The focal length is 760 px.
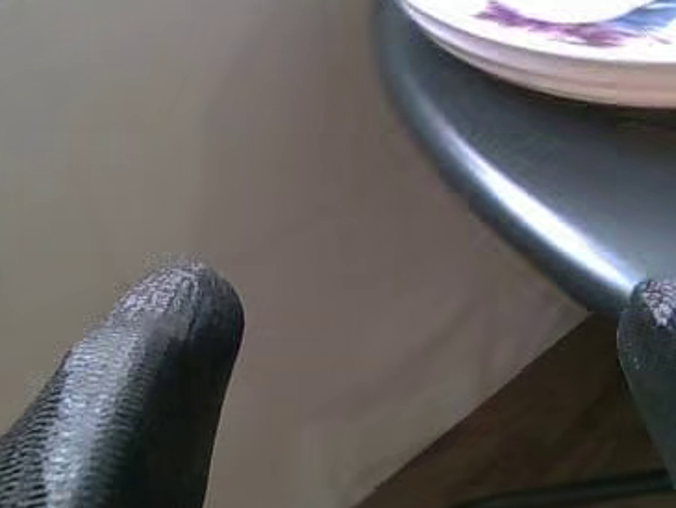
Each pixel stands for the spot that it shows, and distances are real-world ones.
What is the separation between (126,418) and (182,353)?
14 mm

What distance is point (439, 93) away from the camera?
284 mm

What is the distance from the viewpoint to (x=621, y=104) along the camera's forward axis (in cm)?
25.4

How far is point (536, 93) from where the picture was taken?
274 mm

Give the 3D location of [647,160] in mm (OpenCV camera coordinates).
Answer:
(102, -31, 241)

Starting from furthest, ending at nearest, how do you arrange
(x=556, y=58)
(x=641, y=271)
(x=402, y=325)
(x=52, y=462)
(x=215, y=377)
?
1. (x=402, y=325)
2. (x=556, y=58)
3. (x=641, y=271)
4. (x=215, y=377)
5. (x=52, y=462)

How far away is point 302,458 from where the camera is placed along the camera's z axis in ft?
2.693

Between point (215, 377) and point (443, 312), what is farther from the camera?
point (443, 312)

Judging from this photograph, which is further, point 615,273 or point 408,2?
point 408,2

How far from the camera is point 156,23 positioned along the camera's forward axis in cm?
44.8

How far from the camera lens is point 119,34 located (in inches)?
17.23

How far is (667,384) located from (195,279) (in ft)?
0.195

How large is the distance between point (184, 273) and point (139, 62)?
0.391 meters

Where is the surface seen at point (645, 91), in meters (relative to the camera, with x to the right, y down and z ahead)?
(0.101, -0.053, 0.238)

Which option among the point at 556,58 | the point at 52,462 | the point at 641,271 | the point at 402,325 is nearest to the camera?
the point at 52,462

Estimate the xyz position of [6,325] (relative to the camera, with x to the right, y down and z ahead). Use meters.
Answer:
(-0.209, 0.045, 0.491)

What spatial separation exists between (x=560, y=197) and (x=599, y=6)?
4.87 inches

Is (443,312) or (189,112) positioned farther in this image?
(443,312)

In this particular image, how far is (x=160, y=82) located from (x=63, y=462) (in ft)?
1.424

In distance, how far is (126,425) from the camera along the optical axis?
0.068m

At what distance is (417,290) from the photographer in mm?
803

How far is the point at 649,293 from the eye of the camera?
0.095 m

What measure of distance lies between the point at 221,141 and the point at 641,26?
1.004 feet
